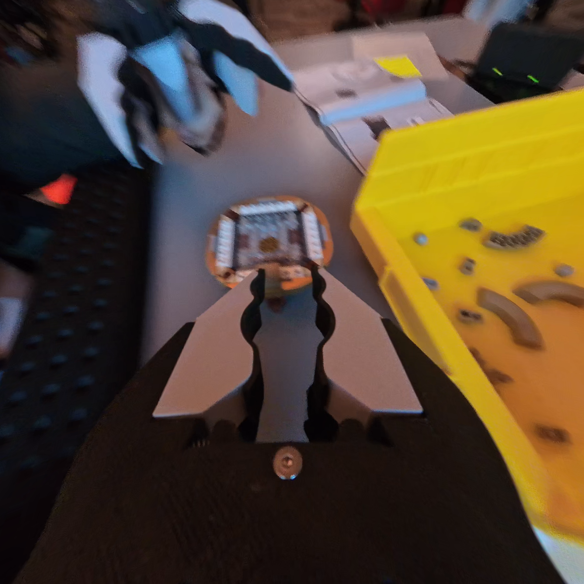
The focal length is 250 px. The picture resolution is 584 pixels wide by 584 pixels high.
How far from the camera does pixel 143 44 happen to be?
0.18 meters

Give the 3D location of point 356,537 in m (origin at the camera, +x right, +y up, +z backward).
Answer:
(0.011, -0.041, -0.041)

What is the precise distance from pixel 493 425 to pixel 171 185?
1.226 ft

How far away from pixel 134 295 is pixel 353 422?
0.22 meters

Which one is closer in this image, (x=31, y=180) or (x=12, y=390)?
(x=12, y=390)

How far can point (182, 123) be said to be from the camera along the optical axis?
0.23 meters

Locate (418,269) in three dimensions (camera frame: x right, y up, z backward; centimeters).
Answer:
(11.6, 2.1, -22.5)

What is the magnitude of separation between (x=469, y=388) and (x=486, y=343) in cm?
8.0

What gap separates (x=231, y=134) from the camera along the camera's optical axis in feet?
1.20

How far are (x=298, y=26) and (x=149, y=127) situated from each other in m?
3.79

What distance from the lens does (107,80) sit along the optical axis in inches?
5.85

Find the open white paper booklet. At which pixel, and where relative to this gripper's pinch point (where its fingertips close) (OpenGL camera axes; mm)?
[363,95], offset (111, 287, -221)

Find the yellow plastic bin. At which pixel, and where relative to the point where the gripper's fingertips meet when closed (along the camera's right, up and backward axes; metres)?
[442,164], offset (0.117, 0.084, -0.034)

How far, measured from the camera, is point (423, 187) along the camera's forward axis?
0.655 feet

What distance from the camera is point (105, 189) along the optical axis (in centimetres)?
28.1

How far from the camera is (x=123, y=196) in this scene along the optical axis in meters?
0.27

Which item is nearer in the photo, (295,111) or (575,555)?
(575,555)

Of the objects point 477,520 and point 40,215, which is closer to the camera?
point 477,520

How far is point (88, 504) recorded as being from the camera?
0.05 meters
